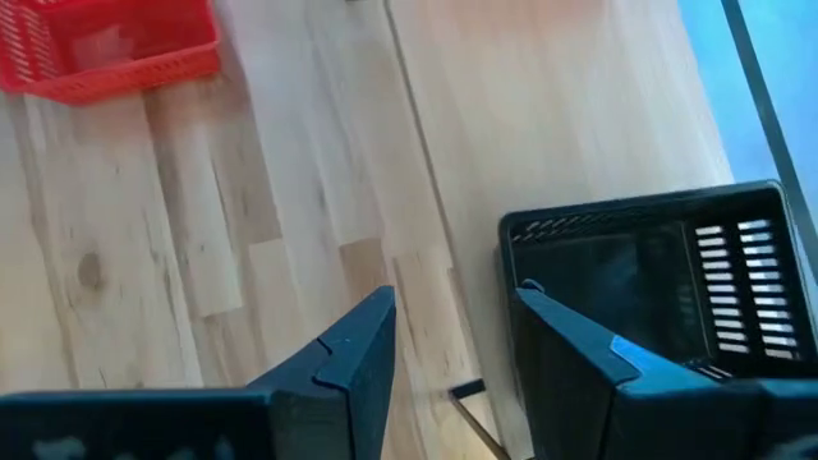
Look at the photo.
How far would the fingers have to move in a straight line to touch the red basket at pixel <90, 50>? In inches, please. Reply in plain English.
Around 16.5 inches to the red basket at pixel <90, 50>.
Is the black basket at pixel <671, 263> rightward of where the gripper currently is?
Yep.
What's the z-distance of the black basket at pixel <671, 263> from the camera? In inches, please. Reply in plain English.
Estimated at 10.4 inches.
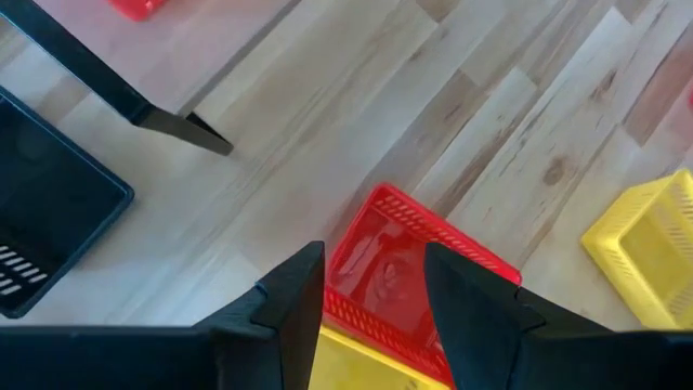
How far would the fingers have to move in a straight line to touch the black basket at pixel <66, 198>? In inches, please. Reply in plain English.
Around 11.6 inches to the black basket at pixel <66, 198>.
What's the z-distance of the red basket at pixel <376, 281> from the camera? In inches, please. Reply in plain English.
Estimated at 13.0 inches.
